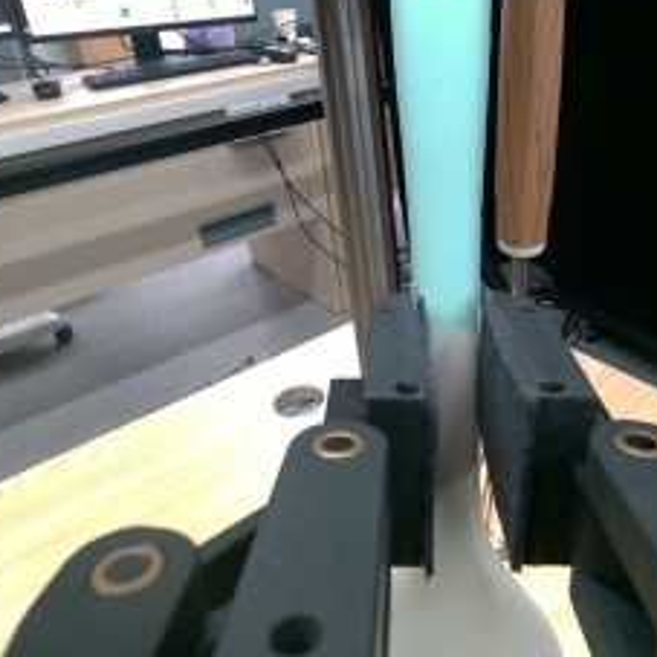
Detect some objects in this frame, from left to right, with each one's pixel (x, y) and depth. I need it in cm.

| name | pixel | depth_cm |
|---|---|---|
| black computer mouse | [47, 88] | 136.3 |
| black keyboard | [183, 65] | 155.8 |

